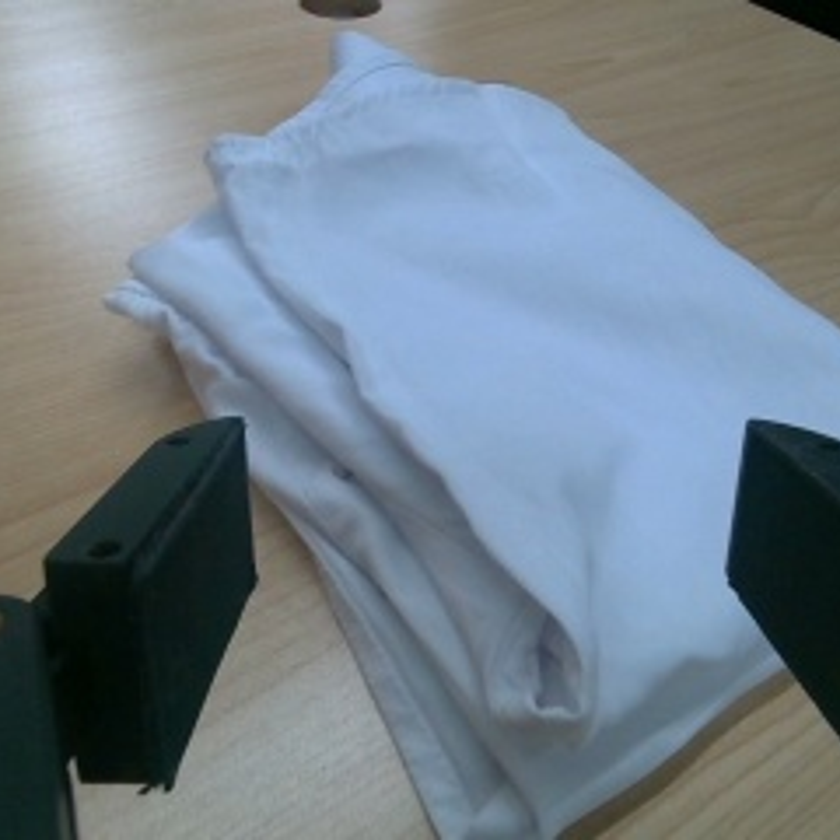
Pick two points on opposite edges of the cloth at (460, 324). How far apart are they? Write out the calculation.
Real size ≈ 20.9 cm
Edges: (294, 115), (751, 691)
Size in the image = √((751 - 294)² + (691 - 115)²) = 735 px
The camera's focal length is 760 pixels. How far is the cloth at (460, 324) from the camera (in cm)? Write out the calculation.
Distance = focal length · real size / size in the image = 760 · 20.9 / 735 = 21.6 cm
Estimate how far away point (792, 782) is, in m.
0.164
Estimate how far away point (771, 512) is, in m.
0.092
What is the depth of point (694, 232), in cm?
24.7
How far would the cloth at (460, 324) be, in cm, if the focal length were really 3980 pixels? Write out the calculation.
Distance = focal length · real size / size in the image = 3980 · 20.9 / 735 = 113.2 cm
